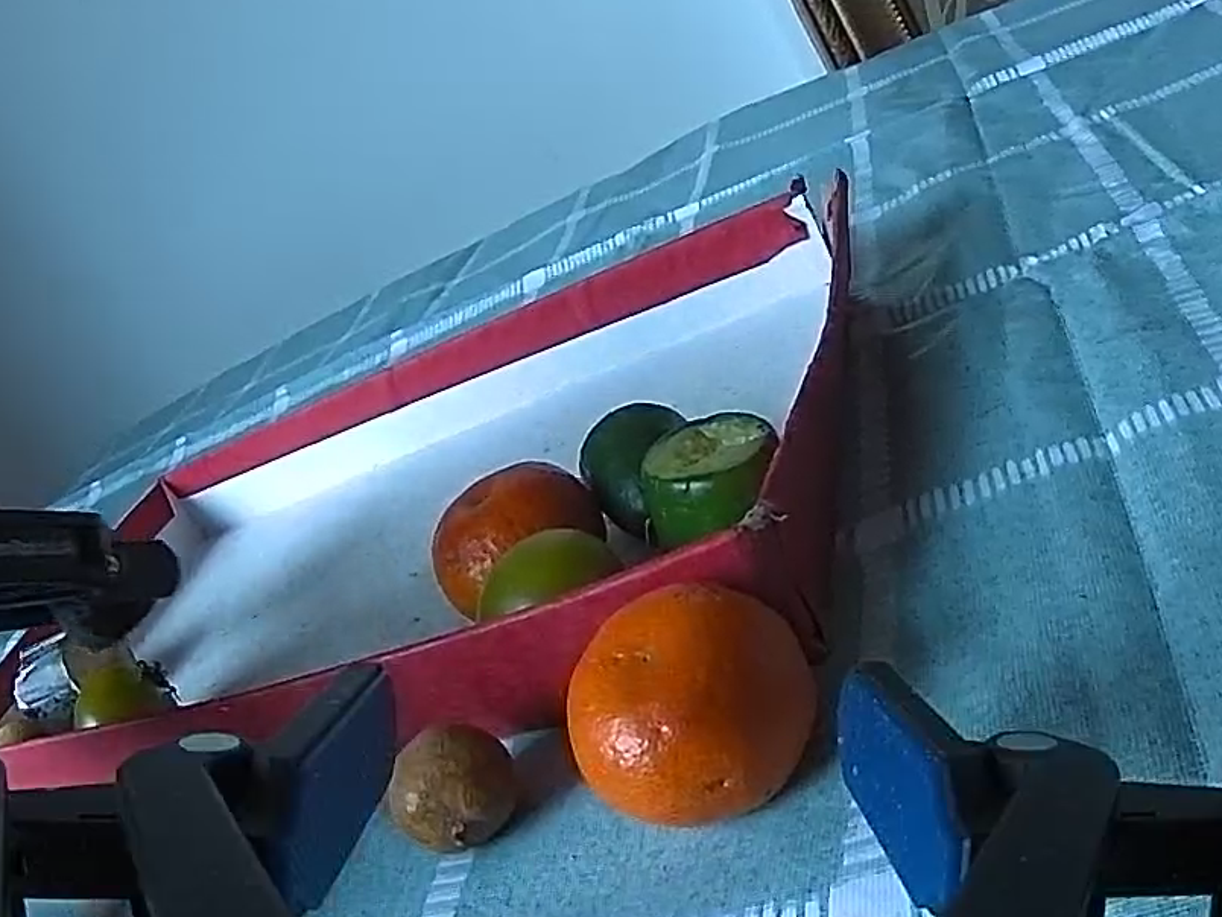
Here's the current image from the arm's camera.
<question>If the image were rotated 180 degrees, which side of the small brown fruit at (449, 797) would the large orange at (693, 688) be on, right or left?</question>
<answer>left</answer>
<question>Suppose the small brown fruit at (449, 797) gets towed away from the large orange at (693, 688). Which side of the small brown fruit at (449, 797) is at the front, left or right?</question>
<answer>left</answer>
